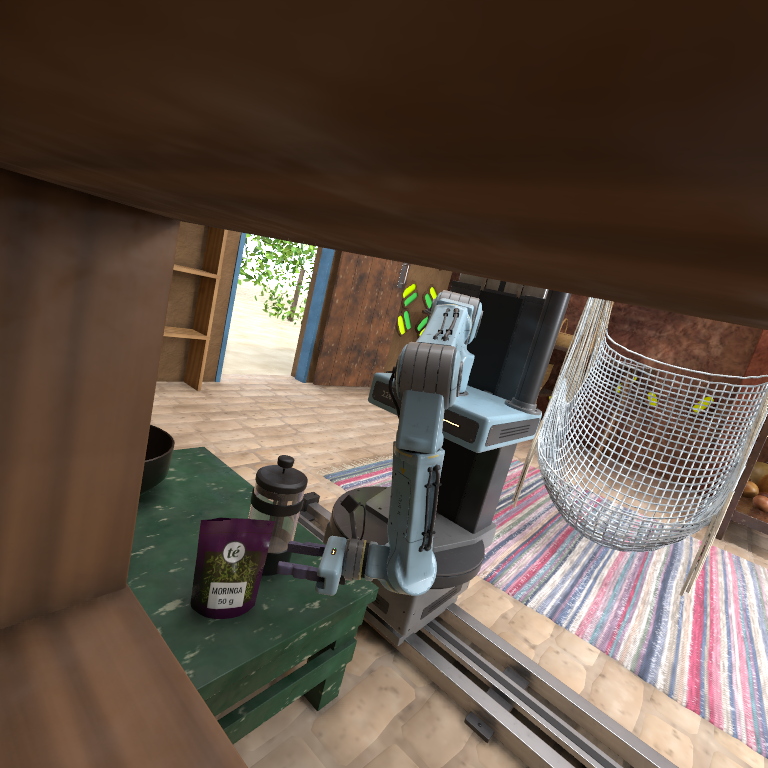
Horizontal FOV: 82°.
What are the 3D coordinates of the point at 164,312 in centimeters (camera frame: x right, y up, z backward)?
(-18.1, 5.9, -35.9)

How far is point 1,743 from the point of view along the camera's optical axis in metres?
0.270

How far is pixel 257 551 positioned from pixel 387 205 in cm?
72.6

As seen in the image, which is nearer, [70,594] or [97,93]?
[97,93]

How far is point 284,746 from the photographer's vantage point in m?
0.811

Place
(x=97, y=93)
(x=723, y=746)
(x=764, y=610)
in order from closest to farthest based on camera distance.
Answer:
(x=97, y=93)
(x=723, y=746)
(x=764, y=610)

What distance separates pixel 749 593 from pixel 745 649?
54.1 cm

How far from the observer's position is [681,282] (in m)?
0.090

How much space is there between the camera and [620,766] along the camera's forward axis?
0.910 metres

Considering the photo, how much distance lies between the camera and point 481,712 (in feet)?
3.122

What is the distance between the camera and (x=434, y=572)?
72.8cm

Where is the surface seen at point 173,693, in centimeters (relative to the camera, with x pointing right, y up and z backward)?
(-15.7, -23.1, -32.6)

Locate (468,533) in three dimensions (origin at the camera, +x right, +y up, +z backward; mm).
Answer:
(236, -418, -1220)

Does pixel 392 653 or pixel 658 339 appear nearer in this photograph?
pixel 392 653

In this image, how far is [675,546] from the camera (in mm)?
2174

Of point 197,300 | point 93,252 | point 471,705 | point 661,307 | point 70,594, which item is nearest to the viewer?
point 661,307

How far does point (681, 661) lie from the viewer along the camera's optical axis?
1.321m

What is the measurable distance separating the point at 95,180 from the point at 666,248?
22.0 cm

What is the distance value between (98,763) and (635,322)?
4.106 m

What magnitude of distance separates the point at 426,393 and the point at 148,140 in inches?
23.16

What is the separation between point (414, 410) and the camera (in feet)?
2.160

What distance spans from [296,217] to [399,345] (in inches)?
168.58

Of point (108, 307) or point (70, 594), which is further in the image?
point (70, 594)
